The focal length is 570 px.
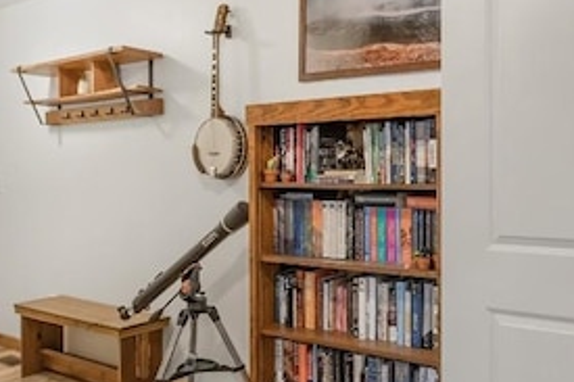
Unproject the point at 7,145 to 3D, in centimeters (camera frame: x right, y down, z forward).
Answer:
(-192, -34, 479)

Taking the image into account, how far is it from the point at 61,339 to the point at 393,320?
2.71 m

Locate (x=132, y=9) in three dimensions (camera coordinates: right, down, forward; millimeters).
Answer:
(-860, -1089, 3733)

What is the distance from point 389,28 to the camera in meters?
2.40

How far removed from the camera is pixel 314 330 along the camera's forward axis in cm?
240

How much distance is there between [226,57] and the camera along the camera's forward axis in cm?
312

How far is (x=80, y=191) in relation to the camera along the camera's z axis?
13.6ft

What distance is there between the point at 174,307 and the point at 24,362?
3.70 feet

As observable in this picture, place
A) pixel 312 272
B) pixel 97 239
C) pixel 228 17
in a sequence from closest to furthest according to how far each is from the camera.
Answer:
1. pixel 312 272
2. pixel 228 17
3. pixel 97 239

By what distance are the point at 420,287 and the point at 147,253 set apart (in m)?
2.01

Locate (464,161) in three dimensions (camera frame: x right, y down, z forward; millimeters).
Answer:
(561, -91, 1725)

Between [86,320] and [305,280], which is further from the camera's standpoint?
[86,320]

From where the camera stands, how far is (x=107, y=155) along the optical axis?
392cm

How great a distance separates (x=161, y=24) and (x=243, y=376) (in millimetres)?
2006

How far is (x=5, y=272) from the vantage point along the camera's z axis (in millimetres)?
4829

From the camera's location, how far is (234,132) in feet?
9.91

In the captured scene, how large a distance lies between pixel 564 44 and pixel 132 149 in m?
2.80

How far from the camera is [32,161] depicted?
456 centimetres

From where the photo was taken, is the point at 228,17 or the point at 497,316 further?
the point at 228,17

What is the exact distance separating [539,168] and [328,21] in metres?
1.40

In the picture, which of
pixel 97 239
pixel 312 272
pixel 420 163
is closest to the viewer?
pixel 420 163

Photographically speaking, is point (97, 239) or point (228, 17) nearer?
point (228, 17)

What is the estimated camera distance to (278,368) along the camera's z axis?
99.0 inches
